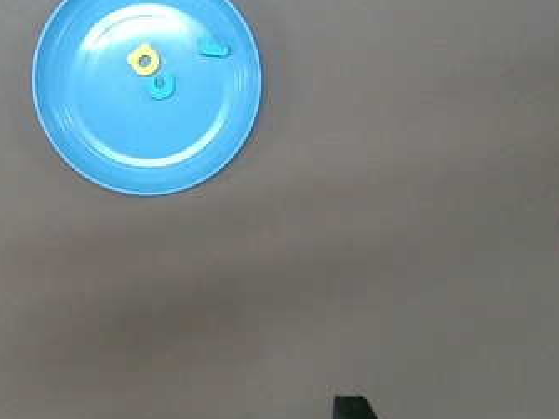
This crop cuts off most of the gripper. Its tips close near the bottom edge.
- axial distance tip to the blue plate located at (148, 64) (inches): 16
